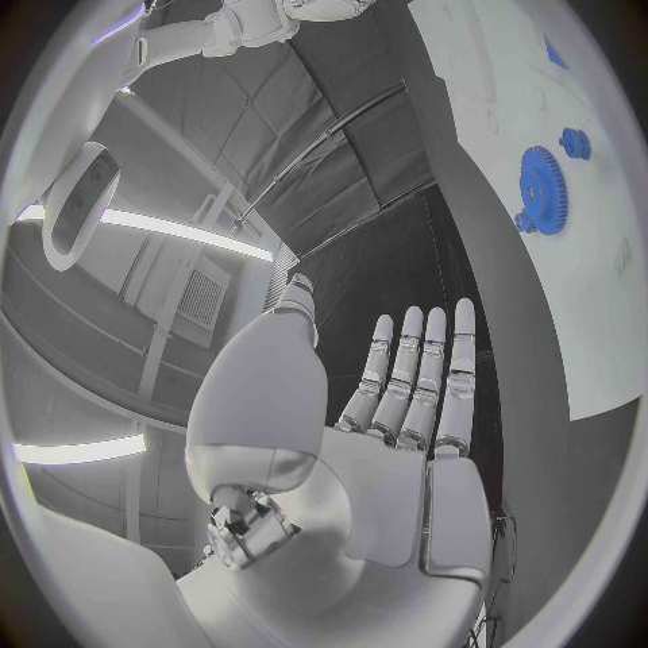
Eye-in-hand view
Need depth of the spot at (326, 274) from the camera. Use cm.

107.4

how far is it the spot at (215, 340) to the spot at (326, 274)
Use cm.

140.0

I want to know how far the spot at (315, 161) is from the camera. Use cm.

94.5

